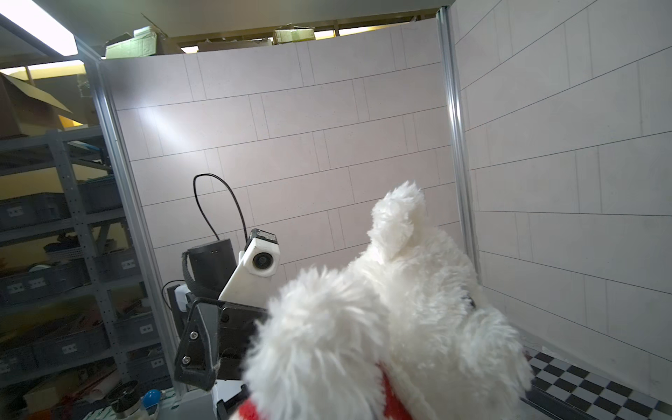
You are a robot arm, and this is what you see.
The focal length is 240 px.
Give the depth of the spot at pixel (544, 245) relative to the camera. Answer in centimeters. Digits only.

60.7

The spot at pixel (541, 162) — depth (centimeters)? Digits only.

57.7

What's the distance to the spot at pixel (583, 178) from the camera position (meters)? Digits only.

0.505

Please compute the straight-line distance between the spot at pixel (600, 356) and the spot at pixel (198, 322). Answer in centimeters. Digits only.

83.0

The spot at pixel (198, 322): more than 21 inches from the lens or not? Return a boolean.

false

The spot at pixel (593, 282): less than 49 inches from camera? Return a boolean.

true

